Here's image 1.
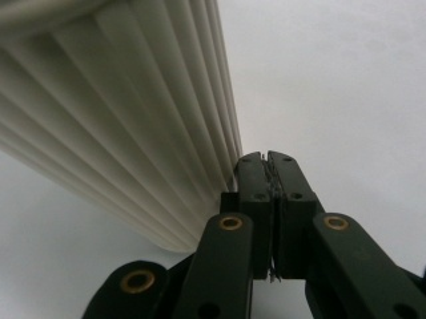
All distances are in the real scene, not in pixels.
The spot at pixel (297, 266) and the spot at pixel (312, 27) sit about 16.4 cm from each other.
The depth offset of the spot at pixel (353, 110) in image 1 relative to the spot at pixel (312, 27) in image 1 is -3.4 cm.
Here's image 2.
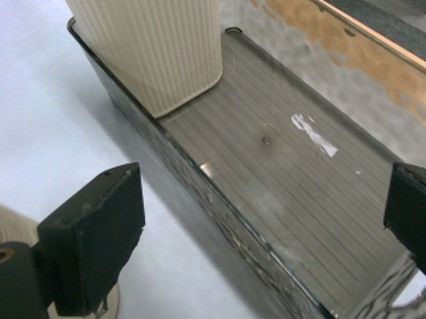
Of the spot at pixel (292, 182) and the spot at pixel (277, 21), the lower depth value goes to the spot at pixel (292, 182).
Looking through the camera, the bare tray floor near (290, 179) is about 22.0 cm away.
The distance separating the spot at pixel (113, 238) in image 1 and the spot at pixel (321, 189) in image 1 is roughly 10.1 cm.
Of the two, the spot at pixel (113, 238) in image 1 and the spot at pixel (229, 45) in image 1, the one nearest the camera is the spot at pixel (113, 238) in image 1.
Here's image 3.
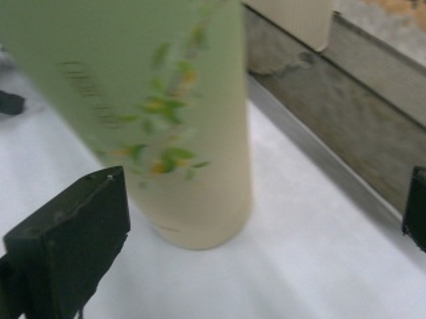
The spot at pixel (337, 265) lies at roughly 18.4 cm from the camera.
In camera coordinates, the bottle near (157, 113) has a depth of 9.1 cm.
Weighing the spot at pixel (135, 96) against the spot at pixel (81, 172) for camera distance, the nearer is the spot at pixel (135, 96).
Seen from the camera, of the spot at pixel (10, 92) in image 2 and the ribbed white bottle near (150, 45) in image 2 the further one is the spot at pixel (10, 92) in image 2.
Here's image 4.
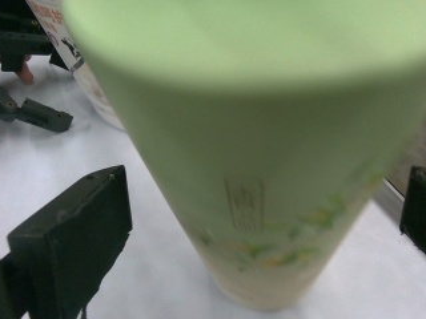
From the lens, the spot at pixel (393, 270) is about 17.8 cm away.
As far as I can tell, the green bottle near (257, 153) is 4.6 cm from the camera.
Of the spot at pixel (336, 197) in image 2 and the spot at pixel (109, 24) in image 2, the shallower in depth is the spot at pixel (109, 24) in image 2.
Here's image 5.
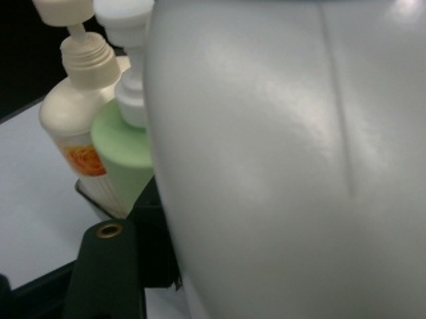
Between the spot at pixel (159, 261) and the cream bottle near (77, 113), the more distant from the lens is the cream bottle near (77, 113).
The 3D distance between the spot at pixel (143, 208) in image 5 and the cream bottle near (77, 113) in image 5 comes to 15.5 cm.
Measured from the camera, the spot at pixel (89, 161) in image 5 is 23.6 cm away.
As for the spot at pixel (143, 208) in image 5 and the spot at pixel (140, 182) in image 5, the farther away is the spot at pixel (140, 182) in image 5.
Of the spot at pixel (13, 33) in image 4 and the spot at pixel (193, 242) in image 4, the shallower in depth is the spot at pixel (193, 242) in image 4.
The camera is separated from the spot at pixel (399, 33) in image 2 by 120.2 cm.
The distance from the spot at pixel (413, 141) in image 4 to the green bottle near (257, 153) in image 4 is 24.7 cm.
